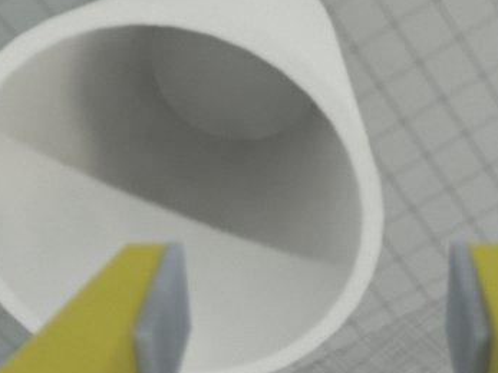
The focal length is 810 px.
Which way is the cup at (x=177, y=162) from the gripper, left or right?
left
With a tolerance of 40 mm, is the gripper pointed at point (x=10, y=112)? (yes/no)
no
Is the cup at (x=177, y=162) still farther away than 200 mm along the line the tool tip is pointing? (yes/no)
no
